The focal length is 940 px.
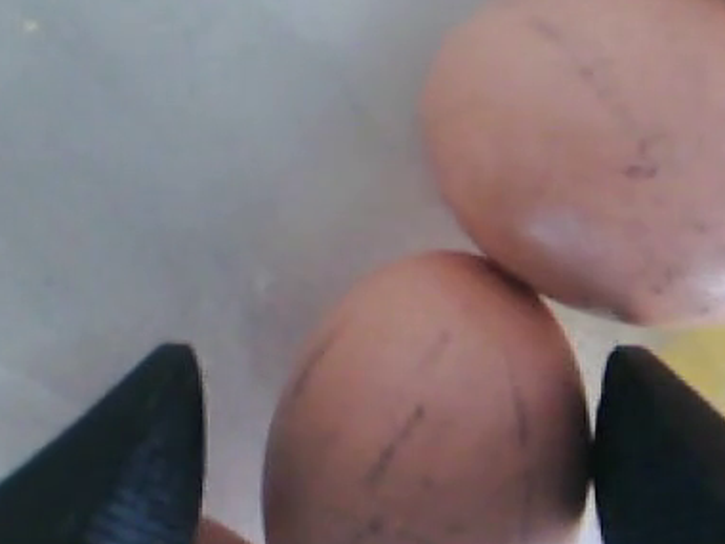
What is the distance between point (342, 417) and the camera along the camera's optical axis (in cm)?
11.0

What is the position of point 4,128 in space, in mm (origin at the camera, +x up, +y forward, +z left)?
(20, 130, 49)

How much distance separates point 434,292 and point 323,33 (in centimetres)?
4.2

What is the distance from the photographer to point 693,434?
95 mm

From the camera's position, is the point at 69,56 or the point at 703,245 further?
the point at 69,56

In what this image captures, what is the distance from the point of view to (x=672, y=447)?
3.72 inches

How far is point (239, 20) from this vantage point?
0.422 ft

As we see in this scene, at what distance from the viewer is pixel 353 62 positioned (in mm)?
133

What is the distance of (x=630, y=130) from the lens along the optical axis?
101 mm

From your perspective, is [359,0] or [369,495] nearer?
[369,495]

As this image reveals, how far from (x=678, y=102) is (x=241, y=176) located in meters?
0.064

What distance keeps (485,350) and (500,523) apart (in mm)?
19

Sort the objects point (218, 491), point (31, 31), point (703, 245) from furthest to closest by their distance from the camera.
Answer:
point (218, 491), point (31, 31), point (703, 245)

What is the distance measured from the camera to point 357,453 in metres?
0.108

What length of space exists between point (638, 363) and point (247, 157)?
0.062 m

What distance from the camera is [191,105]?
0.434 ft

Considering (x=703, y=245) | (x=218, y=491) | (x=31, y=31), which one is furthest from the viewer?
(x=218, y=491)

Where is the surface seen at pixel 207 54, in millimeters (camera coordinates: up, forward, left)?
(30, 130, 22)

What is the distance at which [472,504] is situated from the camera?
4.15 inches

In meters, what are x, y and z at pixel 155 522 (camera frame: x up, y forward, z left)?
(-0.026, 0.103, 0.021)

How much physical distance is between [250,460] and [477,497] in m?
0.060

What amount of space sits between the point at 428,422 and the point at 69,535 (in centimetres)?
4.1
